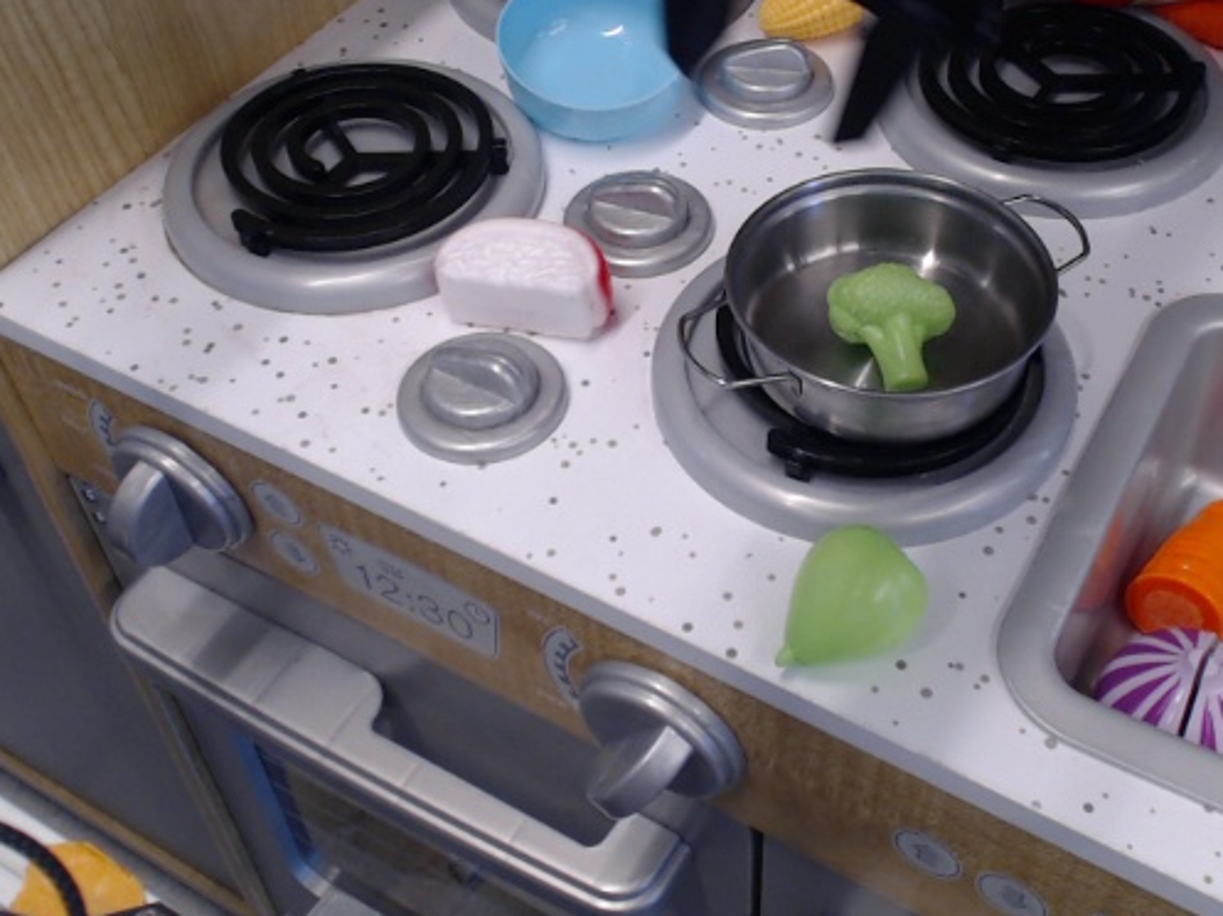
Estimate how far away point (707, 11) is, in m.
0.413
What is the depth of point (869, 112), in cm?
39.3
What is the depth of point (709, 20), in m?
0.420
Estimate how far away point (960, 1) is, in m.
0.377
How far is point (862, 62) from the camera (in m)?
0.383
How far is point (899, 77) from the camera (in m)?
0.383
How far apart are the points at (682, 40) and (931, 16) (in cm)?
7.1
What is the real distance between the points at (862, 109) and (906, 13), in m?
0.033
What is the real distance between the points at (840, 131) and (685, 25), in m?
0.050
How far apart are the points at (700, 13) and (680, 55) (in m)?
0.012
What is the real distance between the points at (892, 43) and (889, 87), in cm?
1.4
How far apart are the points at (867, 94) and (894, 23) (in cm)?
2.4
